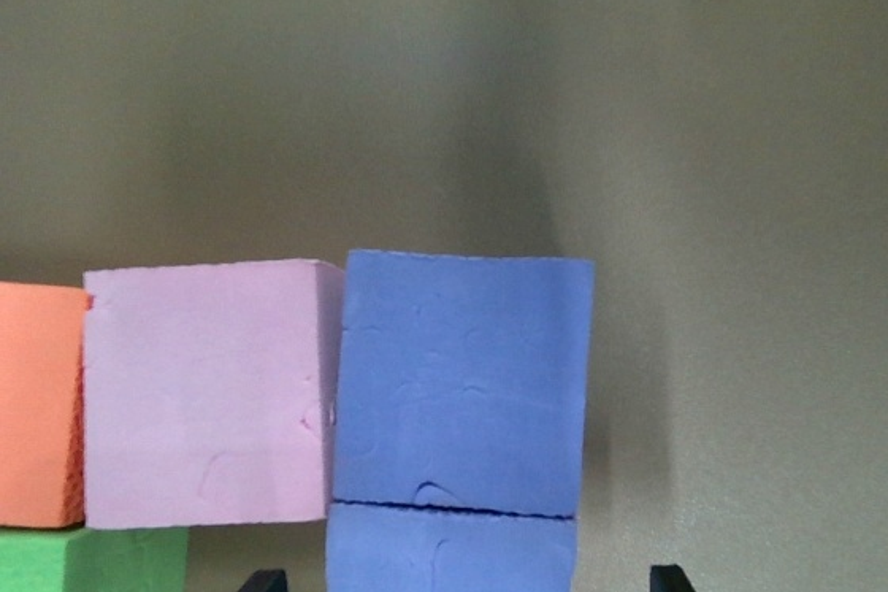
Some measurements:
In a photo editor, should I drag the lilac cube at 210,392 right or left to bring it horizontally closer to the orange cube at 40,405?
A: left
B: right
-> A
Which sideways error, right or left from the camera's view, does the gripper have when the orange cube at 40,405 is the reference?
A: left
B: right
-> B
